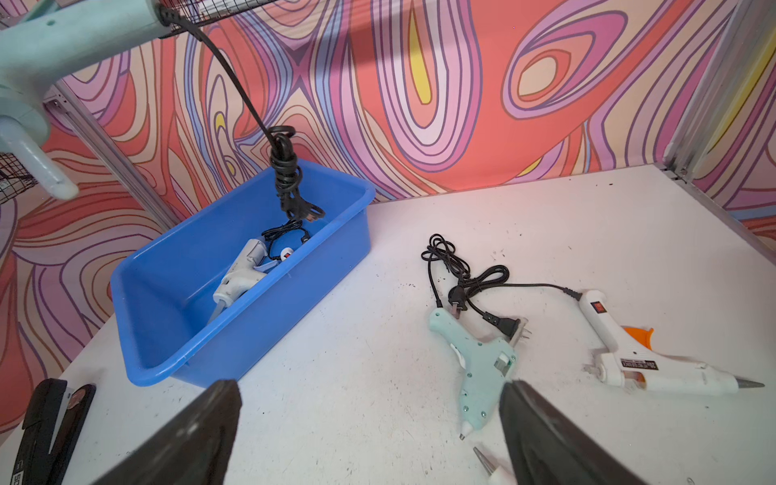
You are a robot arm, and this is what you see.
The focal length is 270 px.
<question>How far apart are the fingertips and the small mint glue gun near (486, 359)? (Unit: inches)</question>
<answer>11.0</answer>
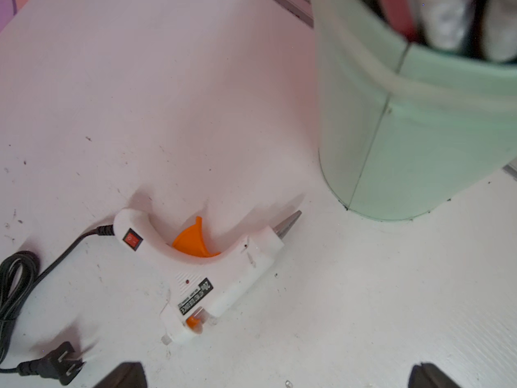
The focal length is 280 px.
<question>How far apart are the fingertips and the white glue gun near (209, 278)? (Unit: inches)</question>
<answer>4.7</answer>
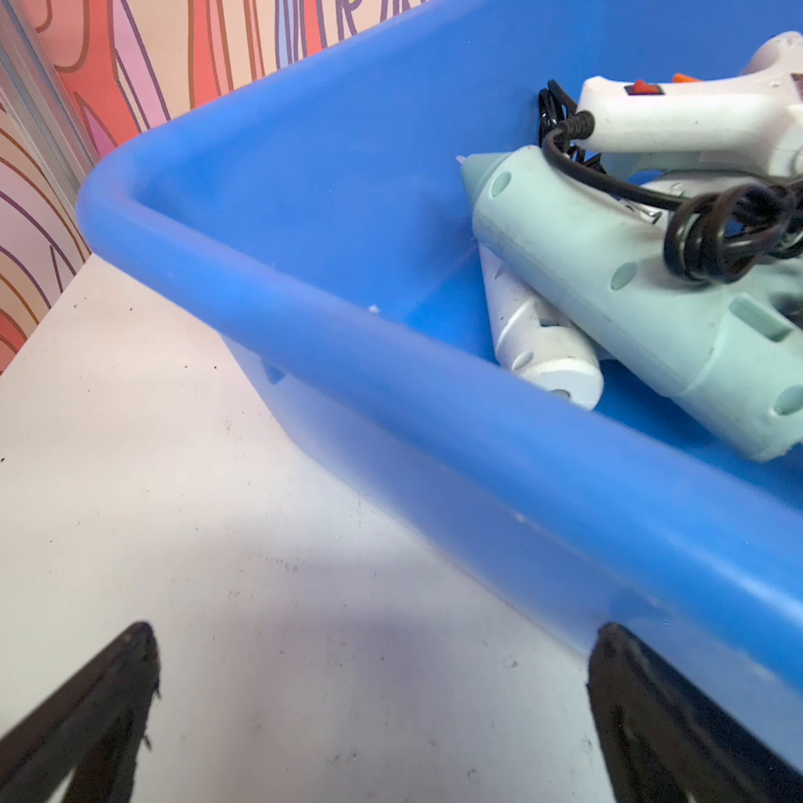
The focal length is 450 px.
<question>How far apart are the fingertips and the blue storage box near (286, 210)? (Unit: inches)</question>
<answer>6.3</answer>
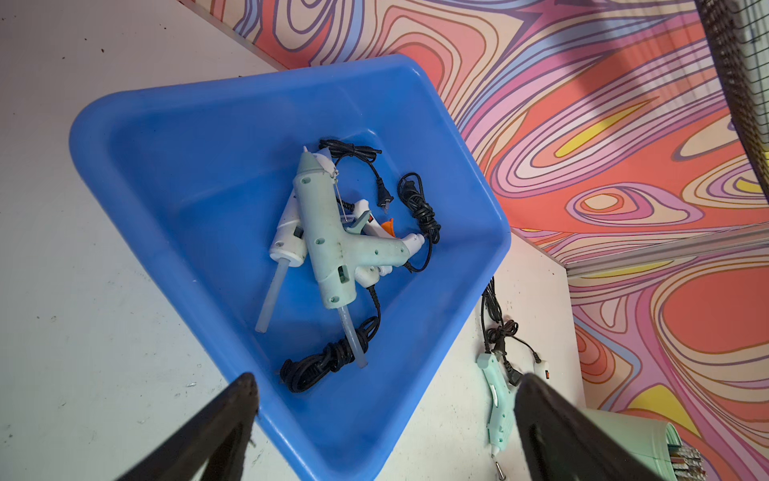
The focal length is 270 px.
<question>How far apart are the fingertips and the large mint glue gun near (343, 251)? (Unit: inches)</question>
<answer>8.1</answer>
